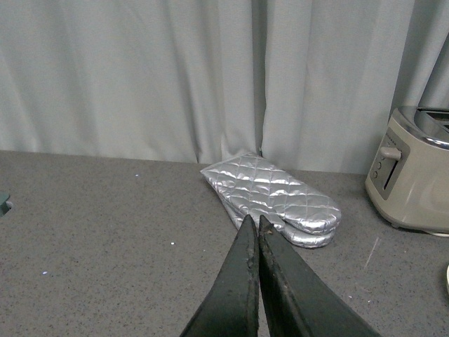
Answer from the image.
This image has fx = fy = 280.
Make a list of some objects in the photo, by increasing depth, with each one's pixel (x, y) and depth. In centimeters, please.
1. beige toaster: [407, 182]; 46.5 cm
2. gray curtain: [305, 84]; 56.8 cm
3. silver quilted oven mitt: [248, 183]; 57.1 cm

